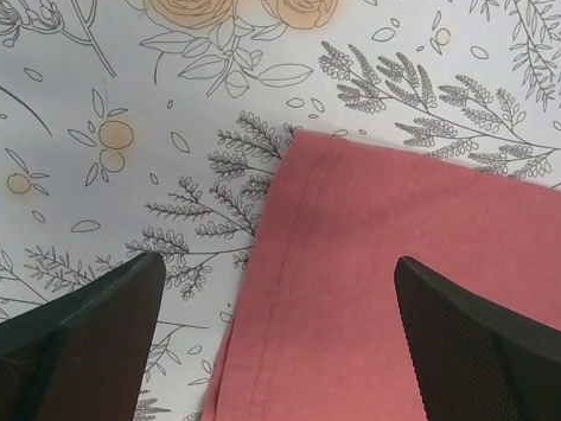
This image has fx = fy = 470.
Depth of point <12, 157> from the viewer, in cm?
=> Looks like 17.5 centimetres.
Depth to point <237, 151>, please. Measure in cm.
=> Depth: 18.2 centimetres.
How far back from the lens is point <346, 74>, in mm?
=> Around 179 millimetres.
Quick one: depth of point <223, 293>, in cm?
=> Depth: 19.7 centimetres.
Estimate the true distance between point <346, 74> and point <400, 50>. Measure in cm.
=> About 2.2 centimetres, straight-line.
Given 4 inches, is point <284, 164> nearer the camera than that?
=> no
